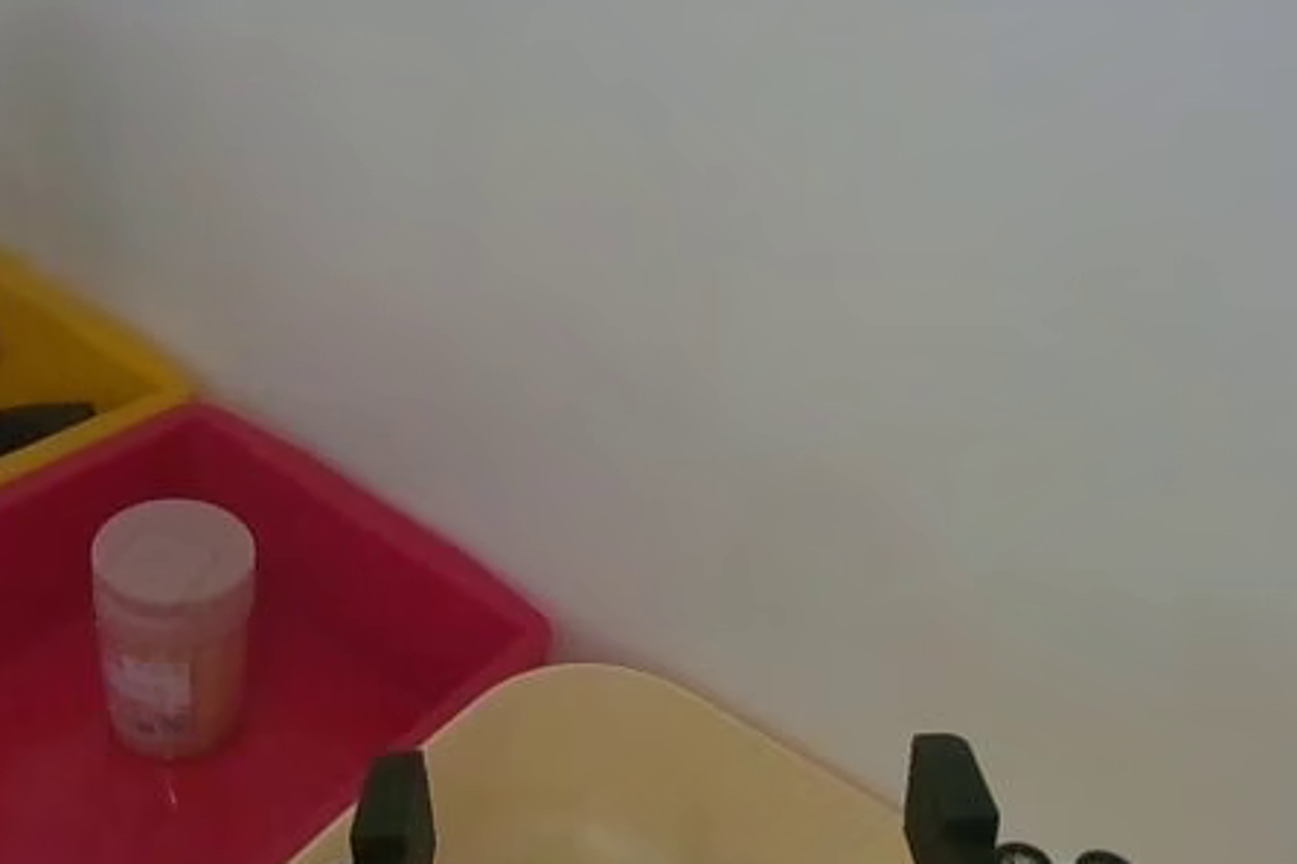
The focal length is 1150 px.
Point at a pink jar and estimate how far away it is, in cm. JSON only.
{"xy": [175, 560], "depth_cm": 36.0}
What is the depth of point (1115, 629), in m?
0.304
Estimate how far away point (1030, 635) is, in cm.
31.9
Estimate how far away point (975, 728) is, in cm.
34.1
